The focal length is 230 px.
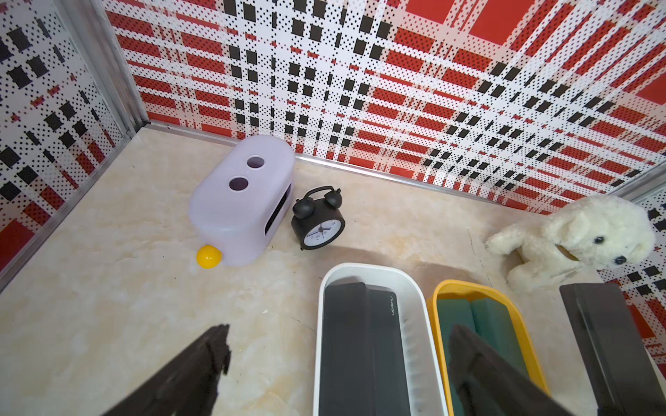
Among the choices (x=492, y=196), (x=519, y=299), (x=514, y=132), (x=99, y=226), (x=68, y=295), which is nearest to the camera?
(x=68, y=295)

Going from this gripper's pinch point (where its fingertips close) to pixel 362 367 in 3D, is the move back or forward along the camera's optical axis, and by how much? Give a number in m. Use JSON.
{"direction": "forward", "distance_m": 0.200}

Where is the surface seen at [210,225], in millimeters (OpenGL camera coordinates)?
(-161, -23, -298)

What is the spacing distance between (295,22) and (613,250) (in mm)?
616

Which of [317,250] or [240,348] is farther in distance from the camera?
[317,250]

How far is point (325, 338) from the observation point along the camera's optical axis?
330 millimetres

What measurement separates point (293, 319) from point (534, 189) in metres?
0.71

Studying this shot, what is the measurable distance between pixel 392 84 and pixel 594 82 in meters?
0.37

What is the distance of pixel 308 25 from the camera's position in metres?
0.39

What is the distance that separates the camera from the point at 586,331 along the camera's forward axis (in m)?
0.28

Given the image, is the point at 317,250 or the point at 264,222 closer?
the point at 264,222

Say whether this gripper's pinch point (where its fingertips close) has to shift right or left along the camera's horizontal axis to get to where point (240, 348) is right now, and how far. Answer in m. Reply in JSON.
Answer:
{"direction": "left", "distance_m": 0.132}

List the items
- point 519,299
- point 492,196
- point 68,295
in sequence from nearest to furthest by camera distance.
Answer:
point 68,295, point 519,299, point 492,196

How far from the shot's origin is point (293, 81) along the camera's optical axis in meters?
0.47

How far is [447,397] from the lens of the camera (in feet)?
0.96

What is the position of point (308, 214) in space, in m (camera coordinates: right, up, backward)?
(-0.044, -0.014, -0.368)

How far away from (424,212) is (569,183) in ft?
1.40

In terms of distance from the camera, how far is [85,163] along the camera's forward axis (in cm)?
43.9

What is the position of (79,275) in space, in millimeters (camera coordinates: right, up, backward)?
(-353, -89, -321)

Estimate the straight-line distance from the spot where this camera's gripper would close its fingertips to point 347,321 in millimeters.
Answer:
259

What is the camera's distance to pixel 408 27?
388 mm

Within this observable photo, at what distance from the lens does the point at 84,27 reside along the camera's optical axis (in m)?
0.36

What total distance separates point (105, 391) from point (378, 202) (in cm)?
49.6

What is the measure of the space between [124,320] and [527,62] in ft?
2.42

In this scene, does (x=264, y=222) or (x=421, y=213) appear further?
(x=421, y=213)

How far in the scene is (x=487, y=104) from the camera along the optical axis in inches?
19.16

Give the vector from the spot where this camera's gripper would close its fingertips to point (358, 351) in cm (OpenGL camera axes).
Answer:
(2.9, -12.9, -21.1)
